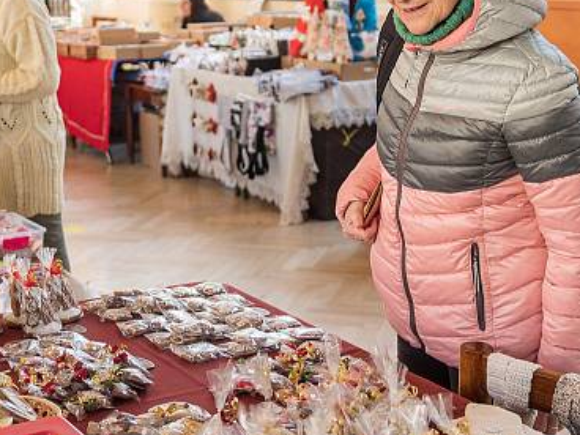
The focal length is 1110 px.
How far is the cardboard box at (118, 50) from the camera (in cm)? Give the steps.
Opposite edges: (97, 53), (138, 52)
Actual size ≈ 32.8 cm
Apparent size = √((138 - 97)² + (53 - 52)²) = 41 px
Distance from the camera = focal length × actual size / apparent size = 1110 × 32.8 / 41 = 888.0 cm
